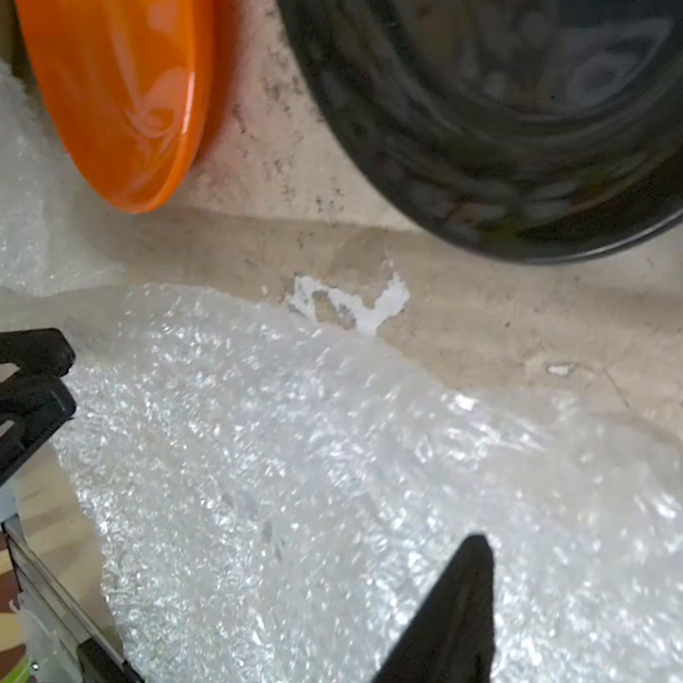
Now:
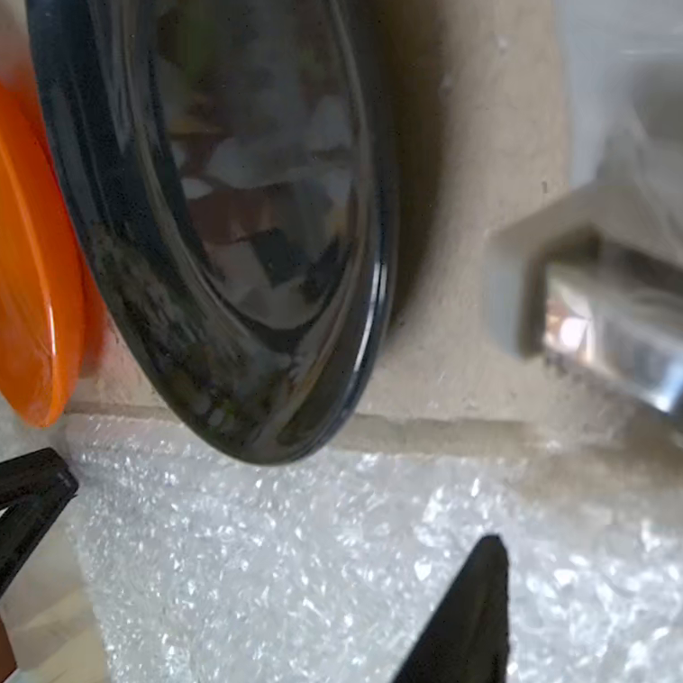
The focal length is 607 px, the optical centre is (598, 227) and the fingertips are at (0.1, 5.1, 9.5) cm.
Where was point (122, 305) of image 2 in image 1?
[321, 56]
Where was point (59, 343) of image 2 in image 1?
[196, 112]
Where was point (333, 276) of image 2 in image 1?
out of view
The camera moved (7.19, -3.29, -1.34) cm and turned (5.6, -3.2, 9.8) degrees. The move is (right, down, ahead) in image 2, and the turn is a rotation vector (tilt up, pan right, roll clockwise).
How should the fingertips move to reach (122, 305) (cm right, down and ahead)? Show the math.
Same point in image 1: (321, 56)
Lens distortion: small
Without the rotation = (321, 56) rotated by (-5.6, 3.2, -9.8) degrees = (347, 166)
Disparity in x = 347 − 122 = 225 px
Pixels from centre = 347 − 598 = -251 px
Depth = (focal length × move right − pixels from centre × move ahead) / disparity = (607 × 7.19 − (-251) × (-1.34)) / 225 = (4364.33 − 336.34) / 225 = 4027.99 / 225 = 17.9 cm
Right of the camera ≈ -14.1 cm
Down from the camera ≈ 2.1 cm
Offset = (right, down, depth) − fingertips = (-14.1, 2.1, 17.9) − (0.1, 5.1, 9.5) = (-14.2, -3.0, 8.4) cm
Would the fingertips close on that exact spot? no
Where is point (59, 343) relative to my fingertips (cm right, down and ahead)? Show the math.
Same point in image 1: (196, 112)
Lens distortion: small
Without the rotation = (196, 112) rotated by (-5.6, 3.2, -9.8) degrees = (238, 239)
Disparity in x = 238 − 59 = 179 px
Pixels from centre = 238 − 598 = -360 px
Depth = (focal length × move right − pixels from centre × move ahead) / disparity = (607 × 7.19 − (-360) × (-1.34)) / 179 = (4364.33 − 482.4) / 179 = 3881.93 / 179 = 21.7 cm
Right of the camera ≈ -19.4 cm
Down from the camera ≈ 3.9 cm
Offset = (right, down, depth) − fingertips = (-19.4, 3.9, 21.7) − (0.1, 5.1, 9.5) = (-19.5, -1.2, 12.2) cm
Would the fingertips close on that exact spot? no
